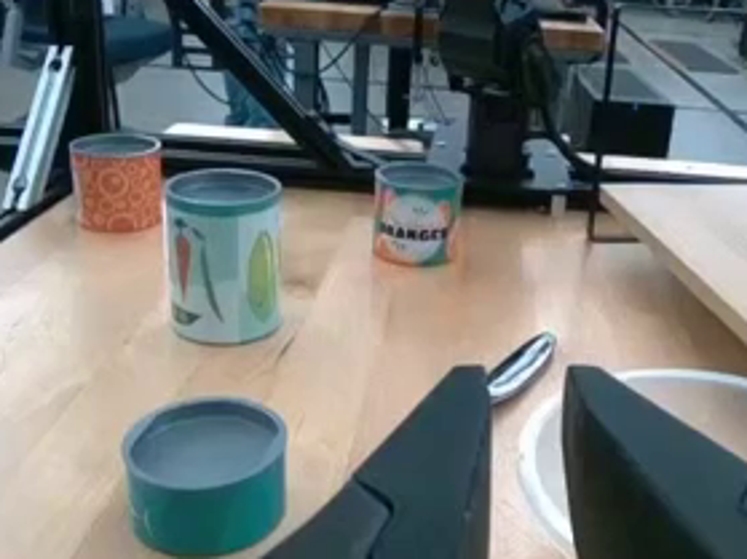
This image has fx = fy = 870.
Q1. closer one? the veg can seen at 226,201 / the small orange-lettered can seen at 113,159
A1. veg can

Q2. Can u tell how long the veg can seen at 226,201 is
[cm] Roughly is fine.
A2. 10

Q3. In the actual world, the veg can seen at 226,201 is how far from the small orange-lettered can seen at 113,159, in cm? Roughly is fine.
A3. 21

